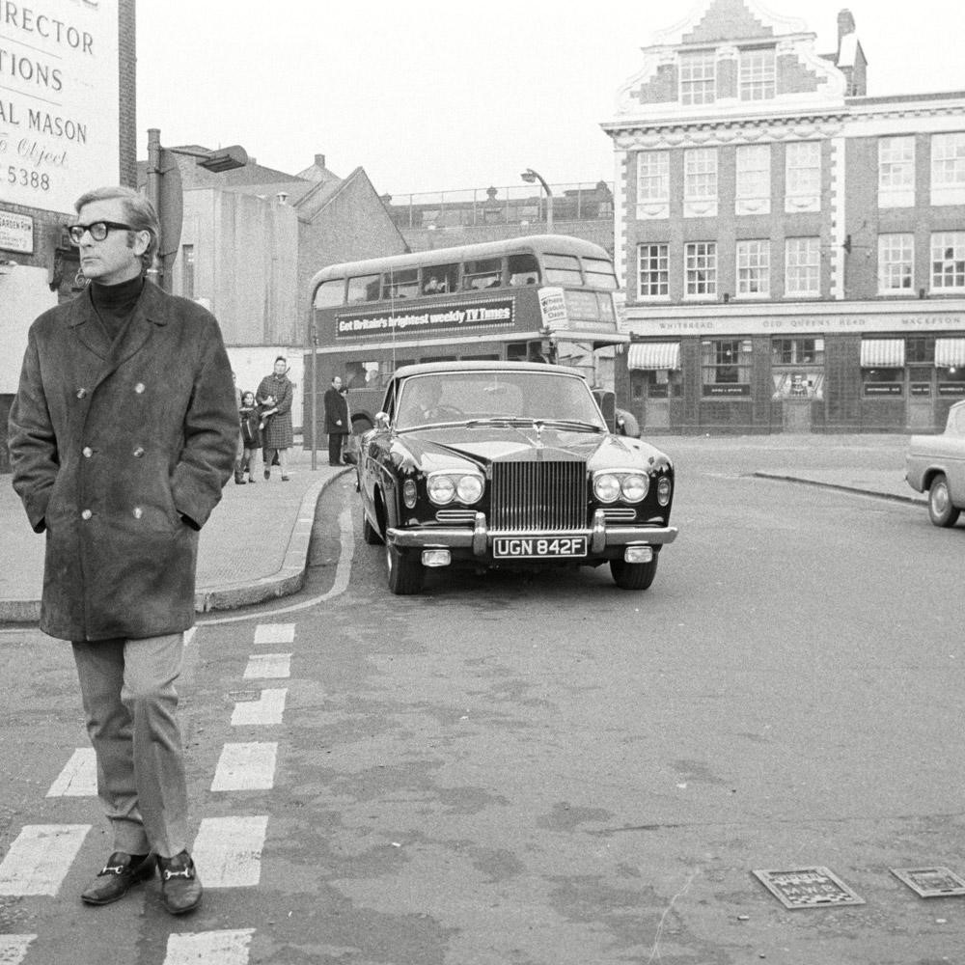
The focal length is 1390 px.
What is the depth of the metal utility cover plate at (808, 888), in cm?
396.7
